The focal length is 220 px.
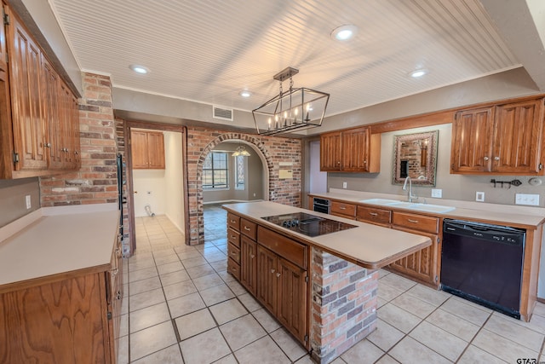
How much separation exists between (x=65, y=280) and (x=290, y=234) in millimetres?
1348

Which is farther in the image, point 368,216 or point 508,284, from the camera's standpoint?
point 368,216

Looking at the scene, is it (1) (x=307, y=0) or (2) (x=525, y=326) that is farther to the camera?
(2) (x=525, y=326)

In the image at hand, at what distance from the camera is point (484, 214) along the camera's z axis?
2.45m

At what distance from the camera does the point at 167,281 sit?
2.82 m

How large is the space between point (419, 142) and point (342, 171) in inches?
50.8

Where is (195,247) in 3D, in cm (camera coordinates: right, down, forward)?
(-138, 117, 401)

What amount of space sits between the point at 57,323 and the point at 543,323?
3754mm

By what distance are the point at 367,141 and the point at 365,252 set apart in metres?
2.77

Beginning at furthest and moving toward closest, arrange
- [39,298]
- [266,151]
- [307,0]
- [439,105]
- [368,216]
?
[266,151] → [368,216] → [439,105] → [307,0] → [39,298]

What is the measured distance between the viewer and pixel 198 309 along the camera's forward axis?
2283mm

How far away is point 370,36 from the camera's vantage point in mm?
1728

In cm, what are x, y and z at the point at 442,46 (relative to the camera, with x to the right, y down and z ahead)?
(141, -112, 186)

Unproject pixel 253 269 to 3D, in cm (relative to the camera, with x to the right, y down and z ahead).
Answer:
(-20, 94, 239)

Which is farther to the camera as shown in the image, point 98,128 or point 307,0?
point 98,128

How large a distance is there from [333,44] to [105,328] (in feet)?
8.06

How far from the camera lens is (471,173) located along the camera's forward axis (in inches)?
102

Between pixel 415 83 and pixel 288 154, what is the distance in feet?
9.42

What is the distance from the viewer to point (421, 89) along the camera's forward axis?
112 inches

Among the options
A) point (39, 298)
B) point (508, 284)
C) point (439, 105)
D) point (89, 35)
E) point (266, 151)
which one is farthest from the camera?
point (266, 151)

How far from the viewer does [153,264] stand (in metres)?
3.31

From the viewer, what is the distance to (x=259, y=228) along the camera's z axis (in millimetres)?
2229

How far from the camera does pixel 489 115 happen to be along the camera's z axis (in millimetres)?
2432
